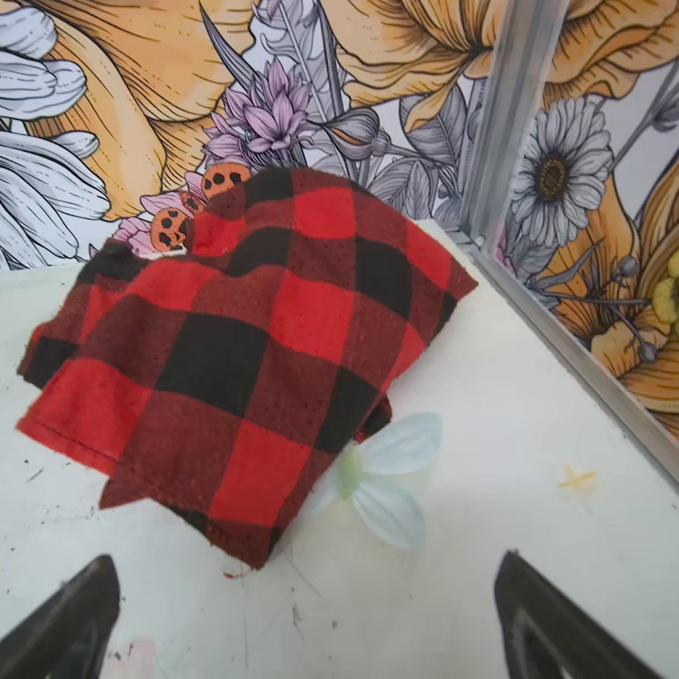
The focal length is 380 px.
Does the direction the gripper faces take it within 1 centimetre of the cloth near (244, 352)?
no

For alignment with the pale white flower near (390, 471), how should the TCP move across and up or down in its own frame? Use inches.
right by 1.9 inches, down by 2.5 inches

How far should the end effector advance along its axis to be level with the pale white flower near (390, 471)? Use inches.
4.0 inches

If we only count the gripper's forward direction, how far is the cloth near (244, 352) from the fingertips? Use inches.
3.6 inches

